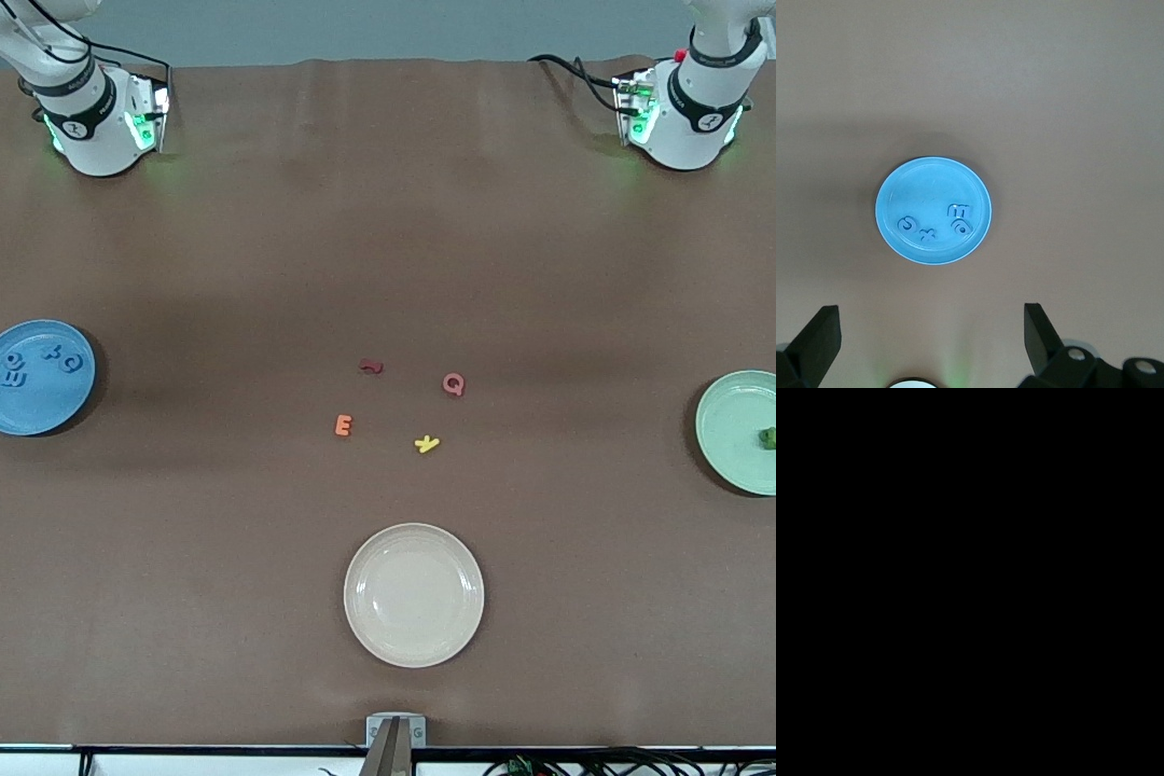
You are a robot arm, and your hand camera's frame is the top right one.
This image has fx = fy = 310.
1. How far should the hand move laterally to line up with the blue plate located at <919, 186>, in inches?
1.7 in left, roughly.
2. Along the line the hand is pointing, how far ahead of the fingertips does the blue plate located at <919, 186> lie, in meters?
0.382 m forward.
